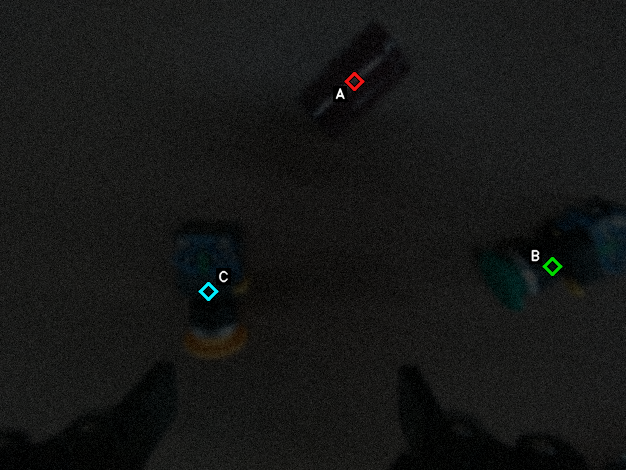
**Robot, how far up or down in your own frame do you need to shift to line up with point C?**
up: 0.023 m

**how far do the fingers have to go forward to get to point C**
0.055 m

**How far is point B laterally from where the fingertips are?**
right: 0.142 m

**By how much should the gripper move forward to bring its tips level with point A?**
0.029 m

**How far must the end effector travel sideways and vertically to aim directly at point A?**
right: 0.030 m, up: 0.130 m

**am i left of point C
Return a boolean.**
false

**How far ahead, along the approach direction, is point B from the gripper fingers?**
0.047 m

